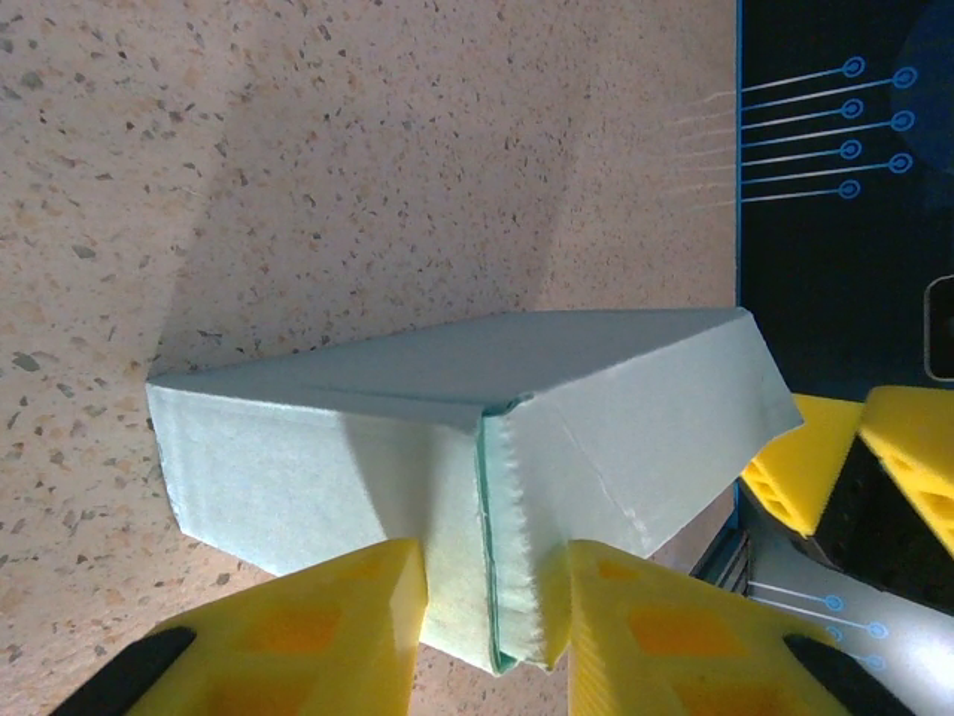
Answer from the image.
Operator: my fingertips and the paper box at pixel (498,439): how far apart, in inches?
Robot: It measures 1.0 inches.
